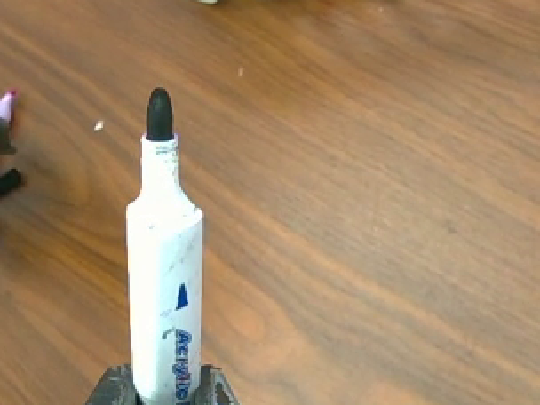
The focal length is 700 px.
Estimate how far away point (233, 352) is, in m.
0.408
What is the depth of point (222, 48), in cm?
46.0
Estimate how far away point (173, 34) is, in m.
0.483
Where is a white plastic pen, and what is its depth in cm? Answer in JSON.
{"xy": [166, 222], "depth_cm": 11.2}
